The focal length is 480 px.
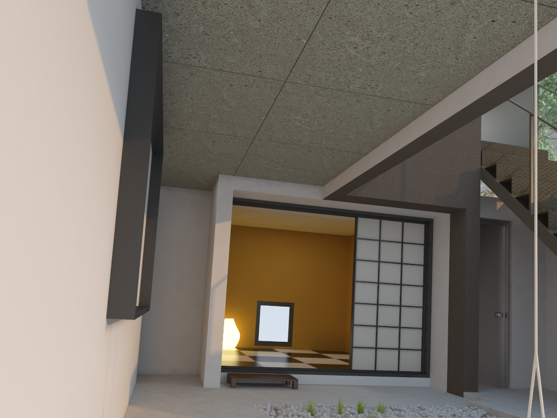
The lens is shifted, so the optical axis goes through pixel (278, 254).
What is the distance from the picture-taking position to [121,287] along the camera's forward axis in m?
1.88

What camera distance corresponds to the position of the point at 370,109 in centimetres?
320

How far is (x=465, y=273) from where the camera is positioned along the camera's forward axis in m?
5.24

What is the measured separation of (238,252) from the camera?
8.21m

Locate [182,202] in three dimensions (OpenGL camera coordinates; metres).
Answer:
(-1.15, 0.62, -5.73)

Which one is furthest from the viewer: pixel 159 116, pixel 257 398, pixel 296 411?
pixel 257 398

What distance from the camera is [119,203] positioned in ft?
6.27

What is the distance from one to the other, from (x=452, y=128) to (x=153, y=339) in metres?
3.95

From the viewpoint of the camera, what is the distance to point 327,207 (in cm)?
566

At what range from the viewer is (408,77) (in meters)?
2.74

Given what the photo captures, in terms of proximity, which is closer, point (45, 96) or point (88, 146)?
point (45, 96)

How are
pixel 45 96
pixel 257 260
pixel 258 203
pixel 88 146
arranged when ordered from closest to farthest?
pixel 45 96 → pixel 88 146 → pixel 258 203 → pixel 257 260

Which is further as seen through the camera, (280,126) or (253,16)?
(280,126)

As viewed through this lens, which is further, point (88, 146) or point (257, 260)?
point (257, 260)

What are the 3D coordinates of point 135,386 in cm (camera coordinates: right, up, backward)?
(-138, -127, -462)

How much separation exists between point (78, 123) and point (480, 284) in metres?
5.54

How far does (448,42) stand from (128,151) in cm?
164

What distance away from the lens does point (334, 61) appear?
8.60ft

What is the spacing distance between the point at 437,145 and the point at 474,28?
317cm

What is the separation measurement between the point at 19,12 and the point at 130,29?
1392 millimetres

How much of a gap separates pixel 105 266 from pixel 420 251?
4924 mm

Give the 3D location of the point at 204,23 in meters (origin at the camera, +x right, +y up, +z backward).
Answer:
(-0.36, 1.12, -2.33)

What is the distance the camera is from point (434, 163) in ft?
17.3
